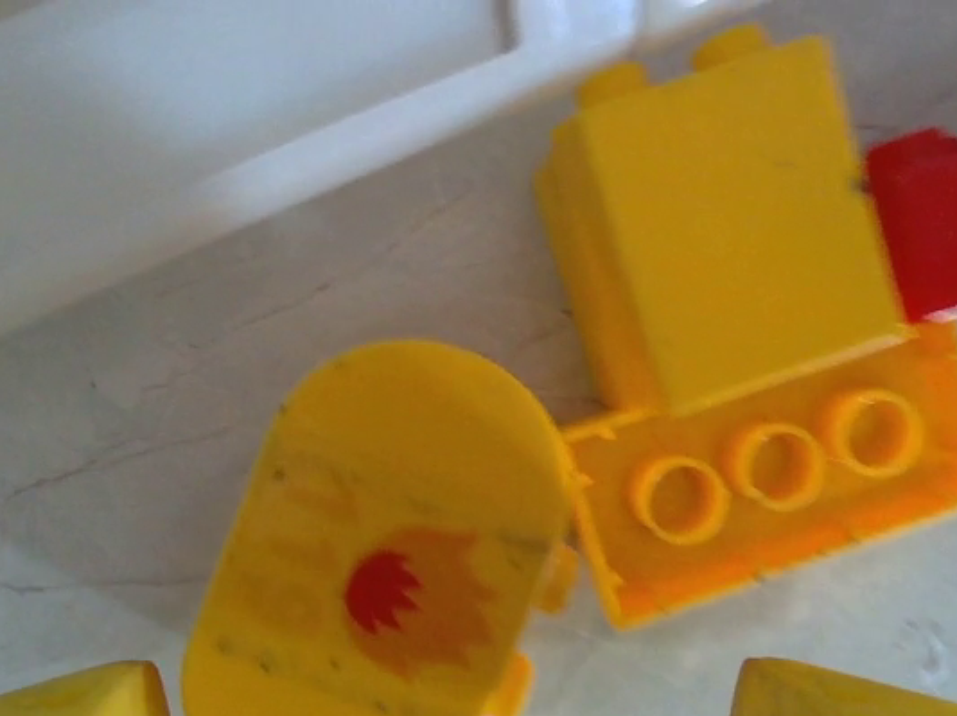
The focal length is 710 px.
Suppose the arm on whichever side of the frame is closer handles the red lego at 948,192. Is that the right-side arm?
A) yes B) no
A) yes
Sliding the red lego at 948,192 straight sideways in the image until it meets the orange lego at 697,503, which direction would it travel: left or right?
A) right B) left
B) left
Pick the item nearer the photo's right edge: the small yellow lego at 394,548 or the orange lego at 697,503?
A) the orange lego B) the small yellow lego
A) the orange lego
